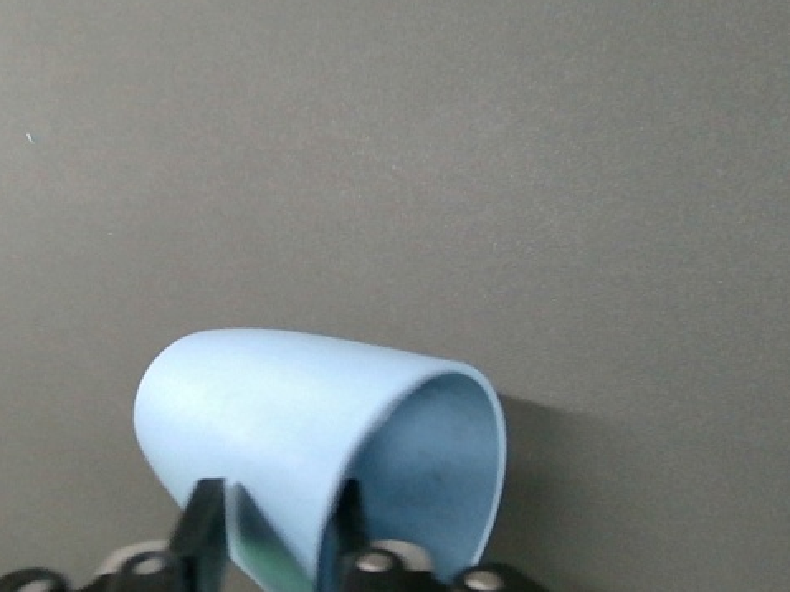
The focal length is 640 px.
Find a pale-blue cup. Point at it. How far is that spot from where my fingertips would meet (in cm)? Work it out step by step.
Where the fingertips would meet: pixel (277, 543), depth ≈ 16.4 cm
Pale-blue cup: pixel (285, 414), depth ≈ 15.6 cm
Ahead = object depth - fingertip depth = 15.6 - 16.4 = -0.8 cm
Right of the fingertips ≈ 0.2 cm
Down from the fingertips ≈ -3.5 cm
Straight-line distance = √(ahead² + right² + down²) = √((-0.8)² + 0.2² + (-3.5)²) = 3.6 cm
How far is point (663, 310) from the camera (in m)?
0.179
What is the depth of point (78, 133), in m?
0.330
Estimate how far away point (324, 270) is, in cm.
24.2
